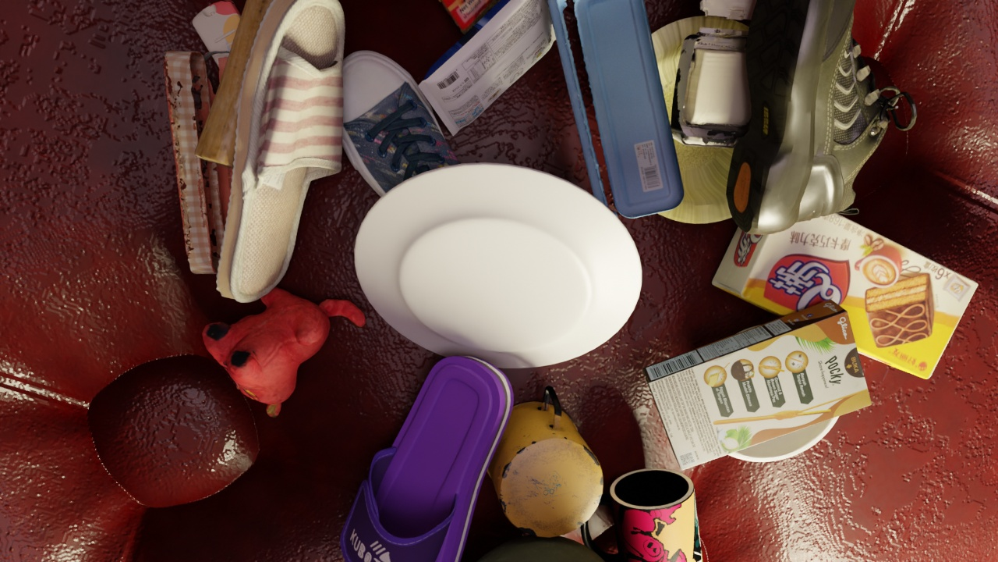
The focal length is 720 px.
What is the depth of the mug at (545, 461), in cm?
67.4
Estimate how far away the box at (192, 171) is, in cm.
59.8
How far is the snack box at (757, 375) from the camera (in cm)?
67.6
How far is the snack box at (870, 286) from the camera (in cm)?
70.8
